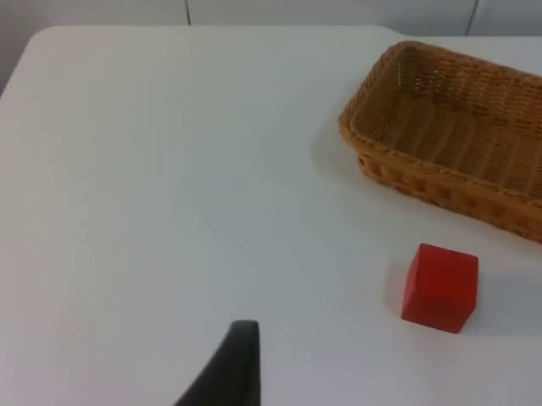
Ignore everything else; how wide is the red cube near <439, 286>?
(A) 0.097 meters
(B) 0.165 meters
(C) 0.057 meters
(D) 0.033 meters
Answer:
C
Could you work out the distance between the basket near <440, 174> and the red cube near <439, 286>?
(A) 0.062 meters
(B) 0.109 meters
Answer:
B
